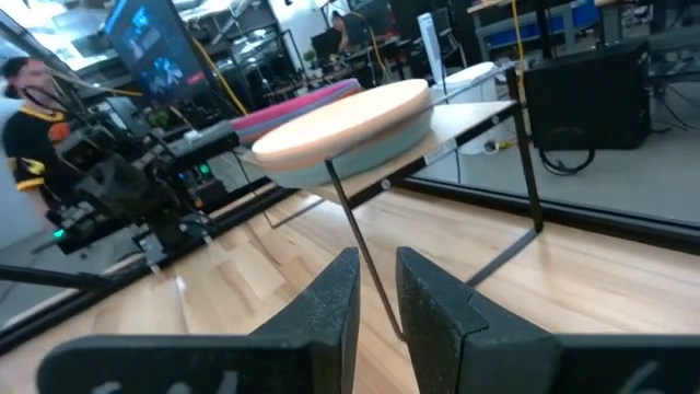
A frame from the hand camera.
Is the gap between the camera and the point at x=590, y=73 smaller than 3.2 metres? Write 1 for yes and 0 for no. 1
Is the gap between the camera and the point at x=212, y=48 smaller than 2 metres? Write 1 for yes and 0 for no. 0
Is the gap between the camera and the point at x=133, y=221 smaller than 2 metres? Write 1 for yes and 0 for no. 1
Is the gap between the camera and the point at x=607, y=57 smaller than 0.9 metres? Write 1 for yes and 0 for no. 0
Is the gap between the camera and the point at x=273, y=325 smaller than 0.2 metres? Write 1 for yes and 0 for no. 1
